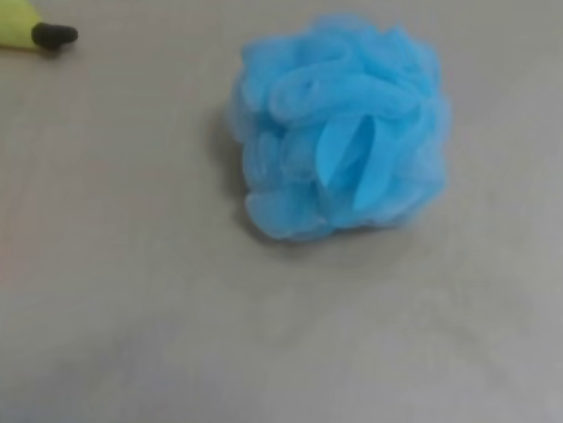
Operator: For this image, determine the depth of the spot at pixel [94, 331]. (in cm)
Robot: 43.3 cm.
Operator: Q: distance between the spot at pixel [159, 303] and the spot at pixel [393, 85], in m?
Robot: 0.186 m.
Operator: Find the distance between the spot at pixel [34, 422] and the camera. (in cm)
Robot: 40.3 cm.
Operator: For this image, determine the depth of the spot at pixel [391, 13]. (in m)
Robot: 0.588 m.
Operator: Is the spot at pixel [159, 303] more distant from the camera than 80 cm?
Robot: No.
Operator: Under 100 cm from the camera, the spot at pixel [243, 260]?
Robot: Yes.
